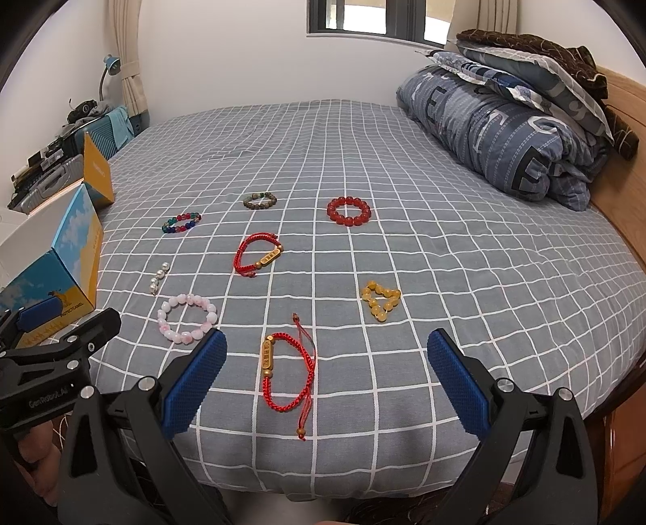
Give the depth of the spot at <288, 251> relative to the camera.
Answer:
The spot at <288, 251> is at a depth of 12.5 in.
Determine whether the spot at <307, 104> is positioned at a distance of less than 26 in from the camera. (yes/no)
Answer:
no
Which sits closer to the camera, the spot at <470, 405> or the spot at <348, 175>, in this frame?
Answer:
Out of the spot at <470, 405> and the spot at <348, 175>, closest to the camera is the spot at <470, 405>.
